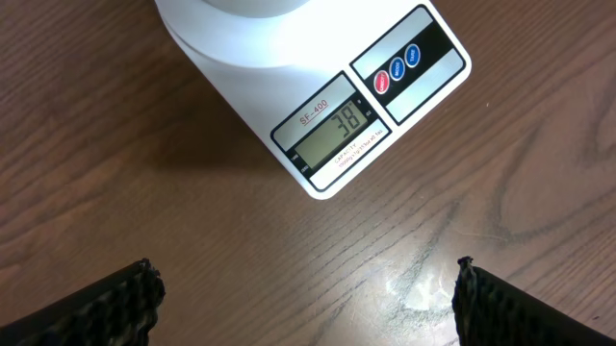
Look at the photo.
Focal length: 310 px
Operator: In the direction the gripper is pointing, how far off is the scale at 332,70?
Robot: Roughly 6.0 inches.
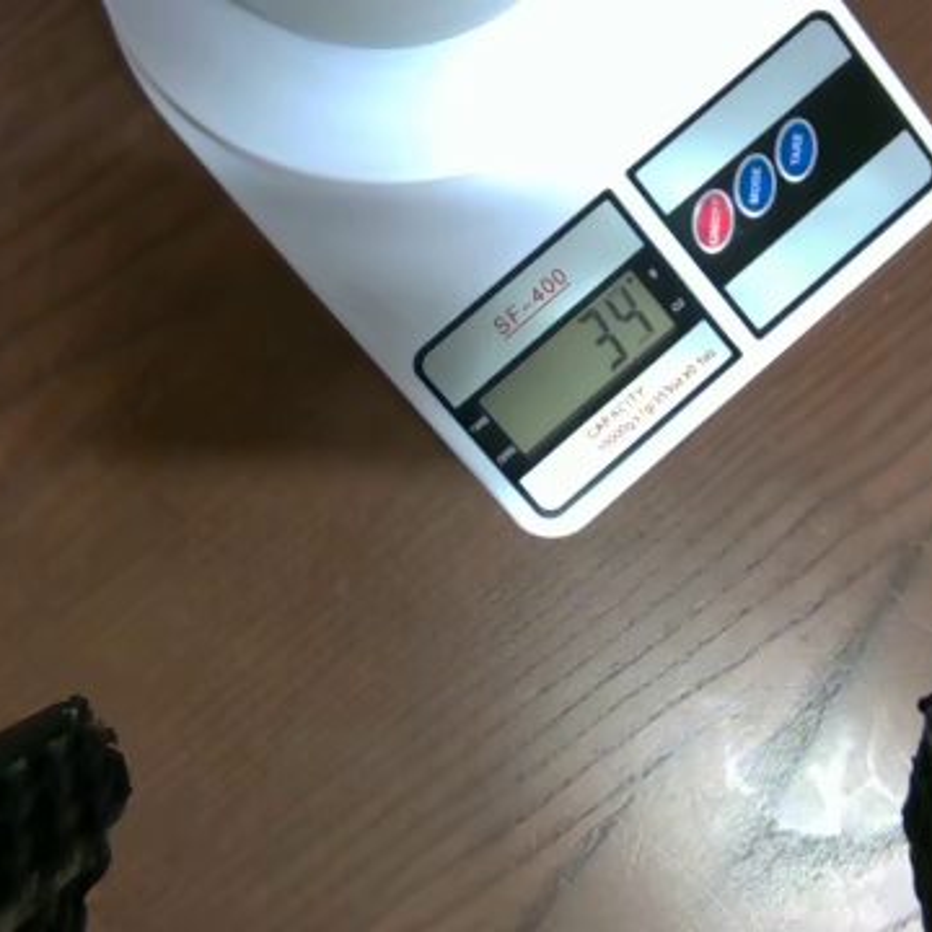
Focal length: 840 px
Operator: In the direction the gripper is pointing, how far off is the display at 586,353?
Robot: Roughly 5.4 inches.
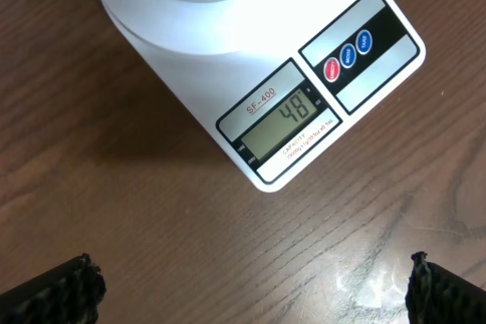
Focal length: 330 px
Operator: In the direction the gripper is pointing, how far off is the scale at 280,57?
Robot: Roughly 6.0 inches.
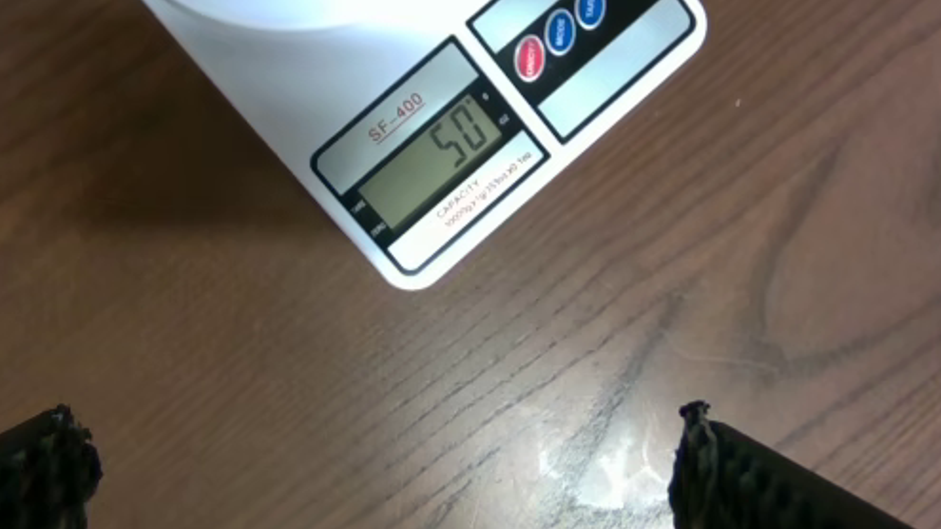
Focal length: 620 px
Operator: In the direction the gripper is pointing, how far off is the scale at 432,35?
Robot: Roughly 6.0 inches.
